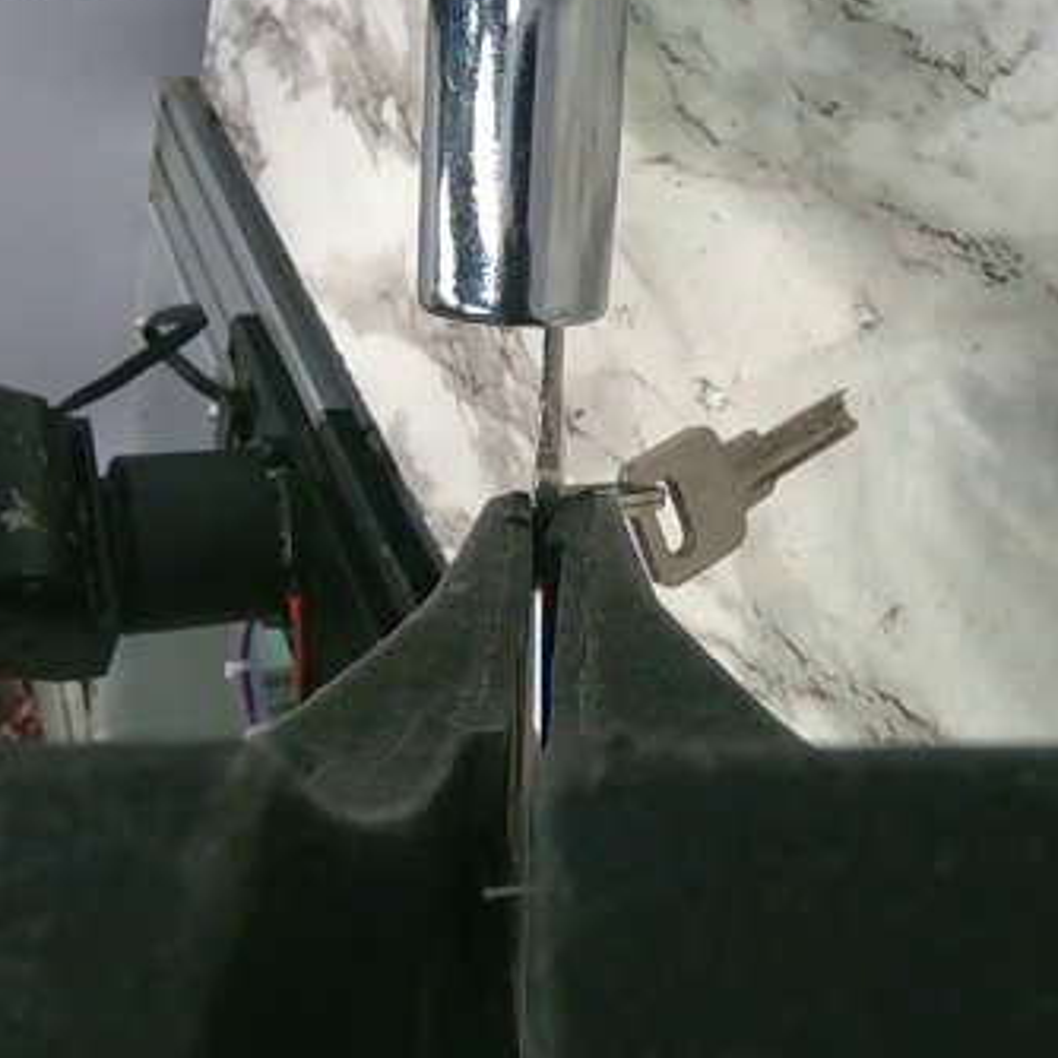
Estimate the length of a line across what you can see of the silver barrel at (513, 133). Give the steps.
Physical span: about 2.0 cm
Endpoints: (425, 129), (618, 139)
Apparent span = sqrt((618 - 425)^2 + (139 - 129)^2) = 193 px
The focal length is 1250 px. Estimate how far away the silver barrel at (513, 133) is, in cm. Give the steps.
Distance from the camera = focal length * physical span / apparent span = 1250 * 2.0 / 193 = 13.0 cm
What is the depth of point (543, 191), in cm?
12.8
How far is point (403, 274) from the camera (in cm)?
37.0
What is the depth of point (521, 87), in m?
0.126
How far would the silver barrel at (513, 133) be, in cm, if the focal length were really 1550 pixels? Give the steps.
Distance from the camera = focal length * physical span / apparent span = 1550 * 2.0 / 193 = 16.1 cm
